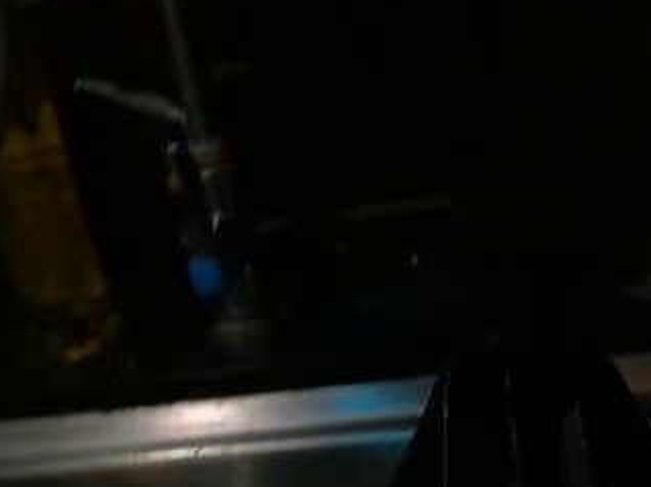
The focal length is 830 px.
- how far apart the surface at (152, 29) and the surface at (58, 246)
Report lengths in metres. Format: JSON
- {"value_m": 0.14}
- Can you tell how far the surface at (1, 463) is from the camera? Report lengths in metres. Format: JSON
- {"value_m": 0.47}
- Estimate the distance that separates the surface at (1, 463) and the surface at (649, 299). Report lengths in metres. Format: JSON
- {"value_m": 0.36}
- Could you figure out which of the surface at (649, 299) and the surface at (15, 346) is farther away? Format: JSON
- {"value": "surface at (15, 346)"}
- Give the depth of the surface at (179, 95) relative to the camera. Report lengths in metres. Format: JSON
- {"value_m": 0.45}
